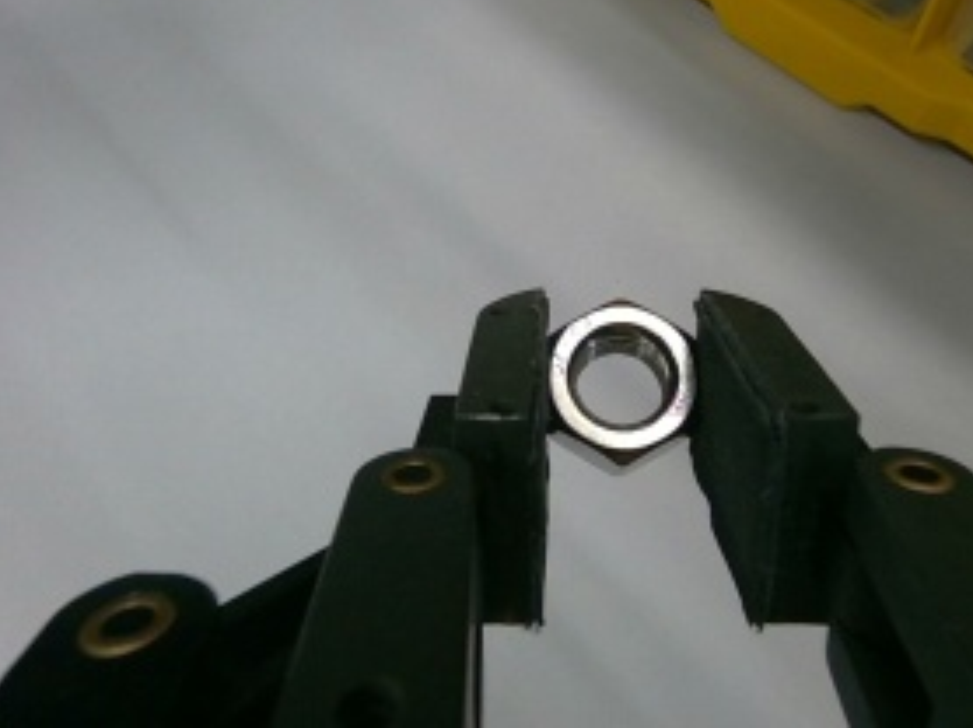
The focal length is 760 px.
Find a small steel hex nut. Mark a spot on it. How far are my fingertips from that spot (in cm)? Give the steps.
Where the fingertips would meet: pixel (618, 352), depth ≈ 11.2 cm
Small steel hex nut: pixel (617, 330), depth ≈ 9.3 cm
Forward = object depth − fingertip depth = 9.3 − 11.2 = -1.9 cm
Right of the fingertips ≈ -0.2 cm
Down from the fingertips ≈ -0.4 cm
Total distance = √(forward² + right² + down²) = √((-1.9)² + (-0.2)² + (-0.4)²) = 2.0 cm
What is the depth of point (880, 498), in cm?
6.7
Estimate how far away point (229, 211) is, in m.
0.232
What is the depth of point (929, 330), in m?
0.199
